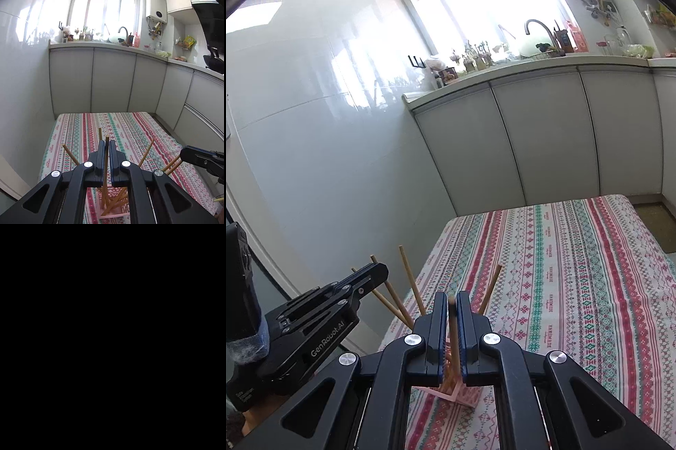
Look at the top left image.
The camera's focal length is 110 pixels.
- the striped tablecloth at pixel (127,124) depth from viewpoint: 23.0 inches
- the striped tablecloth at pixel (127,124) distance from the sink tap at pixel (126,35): 48.1 inches
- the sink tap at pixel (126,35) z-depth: 44.4 inches
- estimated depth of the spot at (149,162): 14.2 inches
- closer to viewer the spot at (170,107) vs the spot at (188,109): the spot at (188,109)
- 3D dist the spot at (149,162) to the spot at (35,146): 26.3 inches
